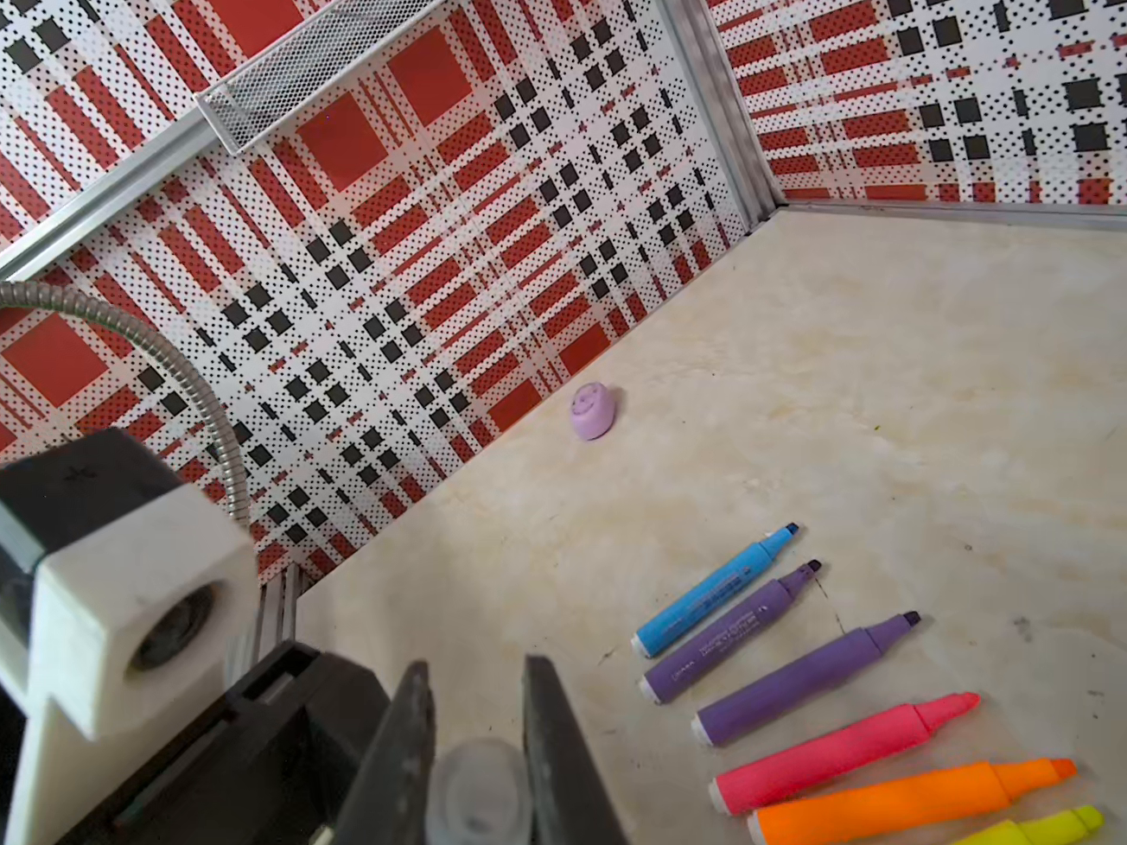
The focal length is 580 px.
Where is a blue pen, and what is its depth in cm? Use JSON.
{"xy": [748, 565], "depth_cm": 35.8}
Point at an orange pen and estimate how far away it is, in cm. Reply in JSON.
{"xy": [961, 792], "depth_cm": 23.3}
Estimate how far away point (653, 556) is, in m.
0.419
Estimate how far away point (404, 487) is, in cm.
72.9
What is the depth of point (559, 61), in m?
0.650
